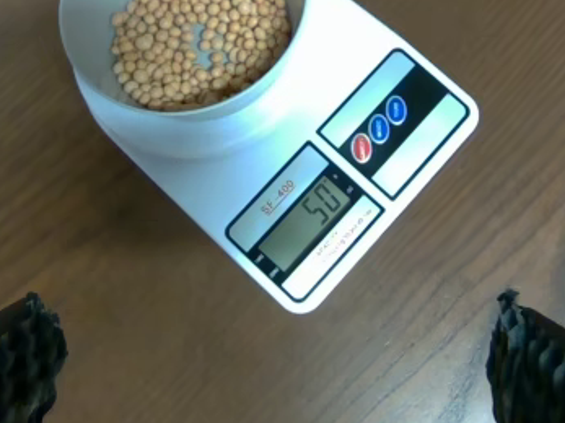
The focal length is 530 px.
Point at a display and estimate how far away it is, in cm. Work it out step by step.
Position in the image: (319, 207)
Opposite edges: (270, 260), (338, 187)
Size in pixels = √((338 - 270)² + (260 - 187)²) = 100 px
True size ≈ 5.2 cm
Depth = focal length × true size / size in pixels = 530 × 5.2 / 100 = 27.6 cm
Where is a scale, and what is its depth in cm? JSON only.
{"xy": [295, 166], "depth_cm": 28.5}
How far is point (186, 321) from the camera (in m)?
0.29
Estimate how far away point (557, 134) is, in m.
0.30
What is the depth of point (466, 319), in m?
0.28
